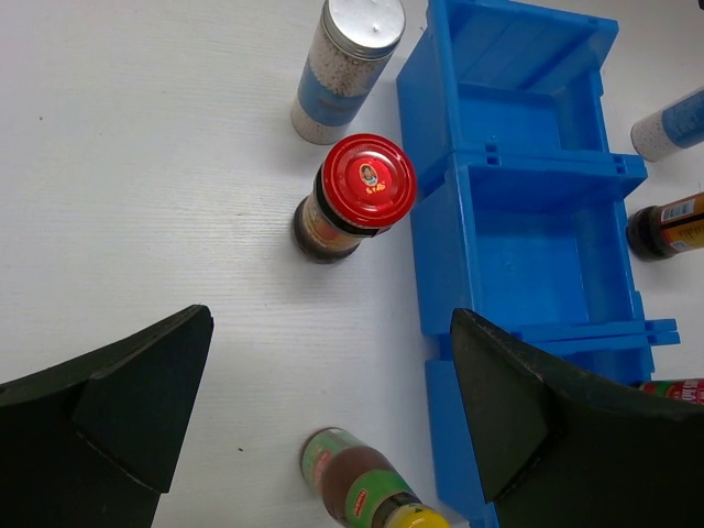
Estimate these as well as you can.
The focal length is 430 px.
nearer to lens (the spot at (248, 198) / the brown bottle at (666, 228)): the spot at (248, 198)
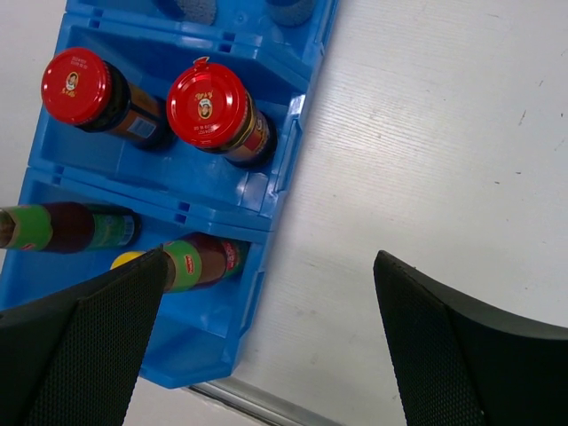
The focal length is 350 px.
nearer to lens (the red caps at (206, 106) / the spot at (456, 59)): the red caps at (206, 106)
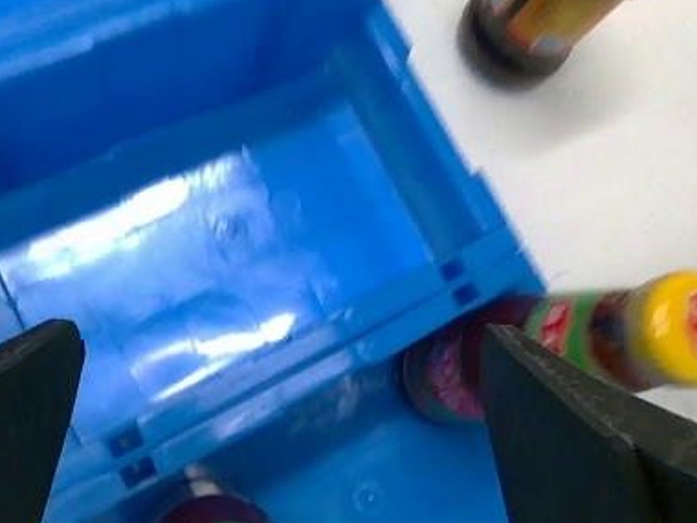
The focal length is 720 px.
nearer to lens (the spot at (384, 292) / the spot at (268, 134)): the spot at (384, 292)
